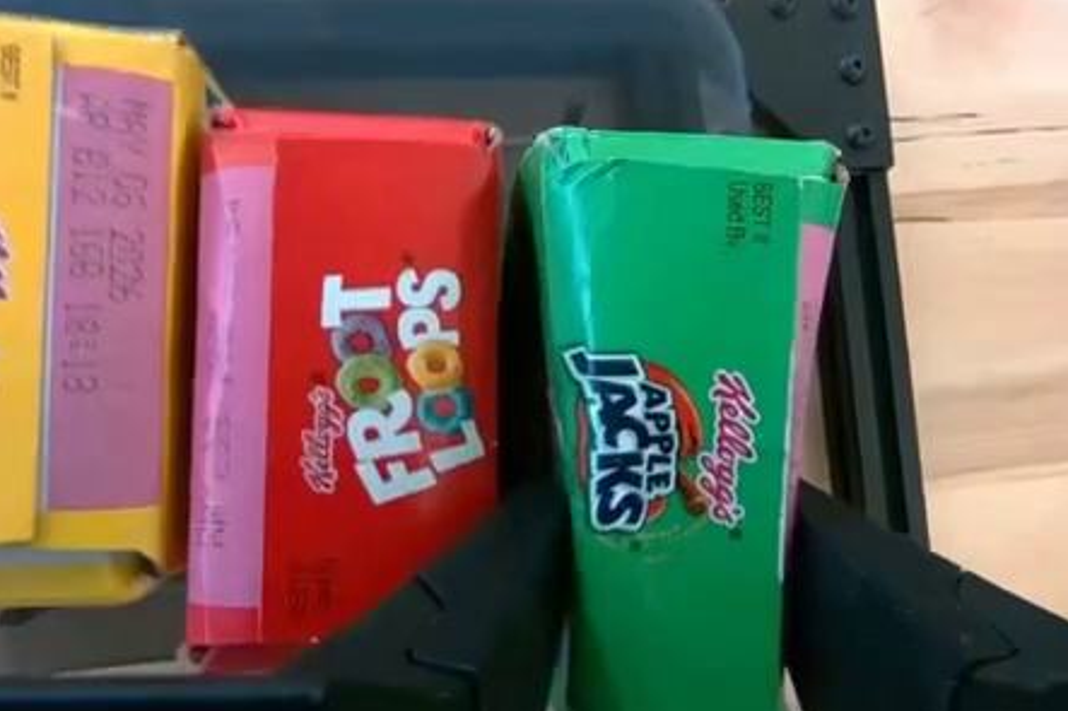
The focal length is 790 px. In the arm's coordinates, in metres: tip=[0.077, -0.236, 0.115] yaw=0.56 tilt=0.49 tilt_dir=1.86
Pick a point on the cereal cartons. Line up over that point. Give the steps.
Cereal cartons: at (669, 437)
Going straight down, the gripper lands at: (681, 515)
Error right in the image ≈ -0.007 m
Error up in the image ≈ 0.009 m
Image right, in the arm's axes = (cos(yaw), sin(yaw)) = (cos(0.56), sin(0.56)) = (0.847, 0.531)
Image up, in the arm's axes = (-sin(yaw), cos(yaw)) = (-0.531, 0.847)
Move = error right * image right + error up * image up = -0.007 * (0.847, 0.531) + 0.009 * (-0.531, 0.847) = (-0.011, 0.004) m
Target = tip + move = (0.077, -0.236) + (-0.011, 0.004) = (0.066, -0.232) m
Distance to move = sqrt((-0.011)^2 + 0.004^2) = 0.012 m
Lined up to begin with (within 0.02 m)? 0.012 < 0.02, so yes
